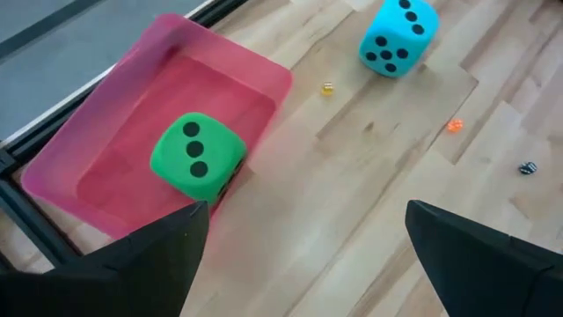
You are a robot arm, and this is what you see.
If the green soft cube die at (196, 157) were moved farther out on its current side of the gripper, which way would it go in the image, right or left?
left

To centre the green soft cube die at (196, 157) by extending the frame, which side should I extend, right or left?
left

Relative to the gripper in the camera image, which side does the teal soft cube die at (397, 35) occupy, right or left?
right

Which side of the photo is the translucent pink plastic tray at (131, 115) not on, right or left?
right

